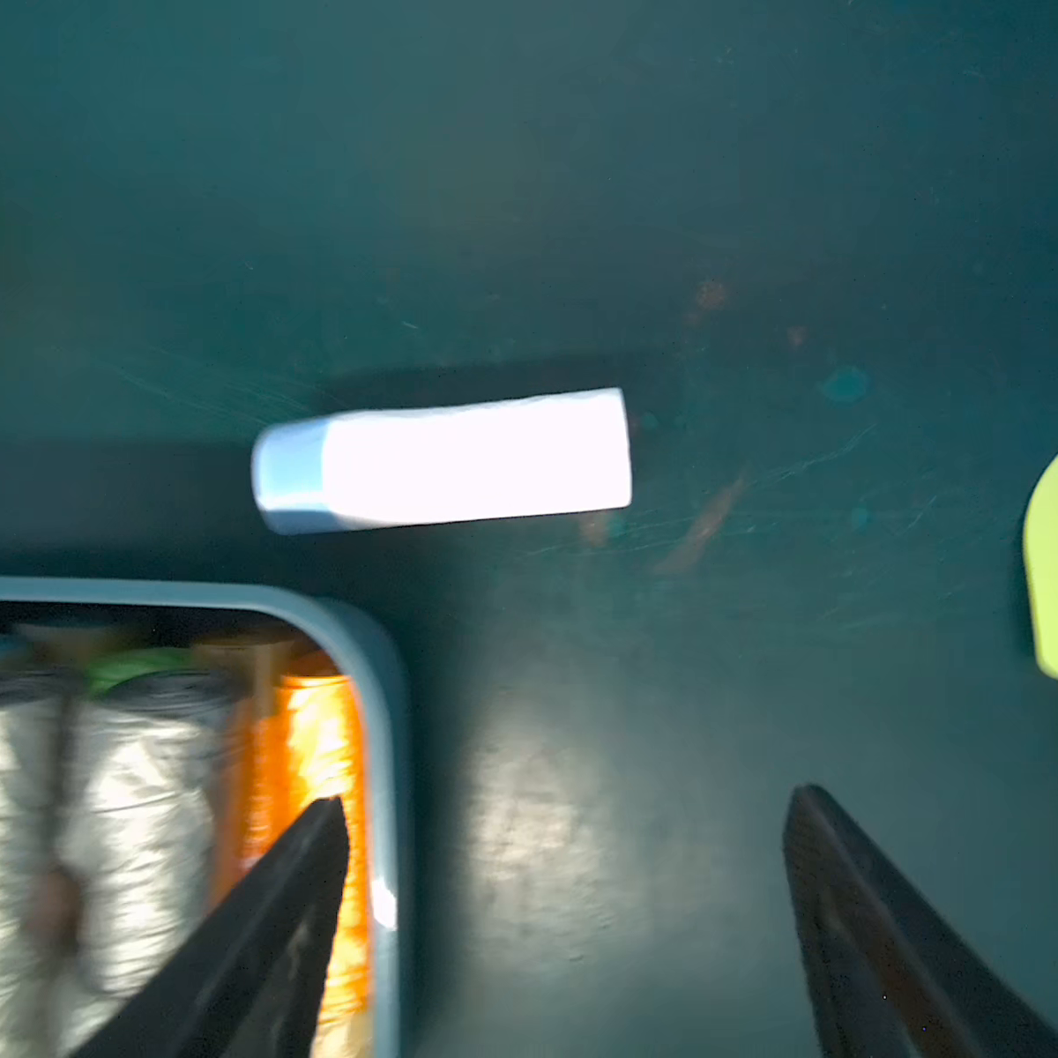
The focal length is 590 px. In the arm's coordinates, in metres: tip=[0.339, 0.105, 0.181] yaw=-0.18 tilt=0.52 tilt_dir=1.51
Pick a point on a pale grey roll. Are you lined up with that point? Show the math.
Pale grey roll: pixel (150, 736)
Where the gripper would land: (577, 652)
Error right in the image ≈ -0.139 m
Error up in the image ≈ -0.014 m
Image right, in the arm's axes = (cos(yaw), sin(yaw)) = (cos(-0.18), sin(-0.18)) = (0.984, -0.179)
Image up, in the arm's axes = (-sin(yaw), cos(yaw)) = (0.179, 0.984)
Move = error right * image right + error up * image up = -0.139 * (0.984, -0.179) + (-0.014) * (0.179, 0.984) = (-0.139, 0.011) m
Goal = tip + move = (0.339, 0.105) + (-0.139, 0.011) = (0.200, 0.116) m
Length of the move = sqrt((-0.139)^2 + 0.011^2) = 0.139 m
Lined up (within 0.02 m)? 0.139 >= 0.02, so no
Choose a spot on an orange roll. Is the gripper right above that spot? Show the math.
Orange roll: pixel (315, 696)
Where the gripper would land: (577, 652)
Error right in the image ≈ -0.098 m
Error up in the image ≈ -0.009 m
Image right, in the arm's axes = (cos(yaw), sin(yaw)) = (cos(-0.18), sin(-0.18)) = (0.984, -0.179)
Image up, in the arm's axes = (-sin(yaw), cos(yaw)) = (0.179, 0.984)
Move = error right * image right + error up * image up = -0.098 * (0.984, -0.179) + (-0.009) * (0.179, 0.984) = (-0.098, 0.009) m
Goal = tip + move = (0.339, 0.105) + (-0.098, 0.009) = (0.241, 0.114) m
Length of the move = sqrt((-0.098)^2 + 0.009^2) = 0.098 m
Lined up (within 0.02 m)? 0.098 >= 0.02, so no
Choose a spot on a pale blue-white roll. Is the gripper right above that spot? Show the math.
Pale blue-white roll: pixel (538, 453)
Where the gripper would land: (577, 652)
Error right in the image ≈ -0.015 m
Error up in the image ≈ 0.078 m
Image right, in the arm's axes = (cos(yaw), sin(yaw)) = (cos(-0.18), sin(-0.18)) = (0.984, -0.179)
Image up, in the arm's axes = (-sin(yaw), cos(yaw)) = (0.179, 0.984)
Move = error right * image right + error up * image up = -0.015 * (0.984, -0.179) + 0.078 * (0.179, 0.984) = (-0.001, 0.079) m
Goal = tip + move = (0.339, 0.105) + (-0.001, 0.079) = (0.338, 0.184) m
Length of the move = sqrt((-0.001)^2 + 0.079^2) = 0.079 m
Lined up (within 0.02 m)? 0.079 >= 0.02, so no
